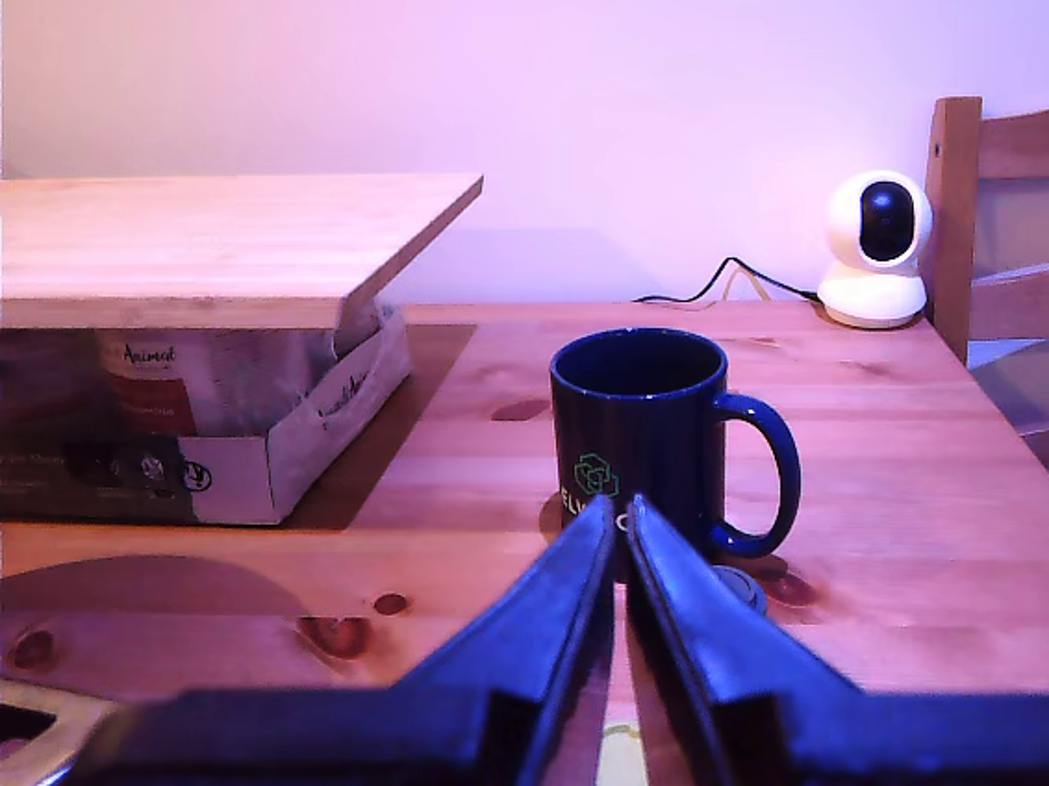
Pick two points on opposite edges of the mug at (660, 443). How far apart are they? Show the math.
True size: about 10.8 cm
Edge pixels: (556, 443), (794, 443)
Size in pixels = 794 - 556 = 238 px
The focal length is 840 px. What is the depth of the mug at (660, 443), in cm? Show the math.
Depth = focal length * true size / size in pixels = 840 * 10.8 / 238 = 38.1 cm
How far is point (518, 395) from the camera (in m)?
0.605
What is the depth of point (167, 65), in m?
0.707
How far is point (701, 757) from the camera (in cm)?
7.8
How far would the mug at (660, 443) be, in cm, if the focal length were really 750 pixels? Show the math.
Depth = focal length * true size / size in pixels = 750 * 10.8 / 238 = 34.0 cm
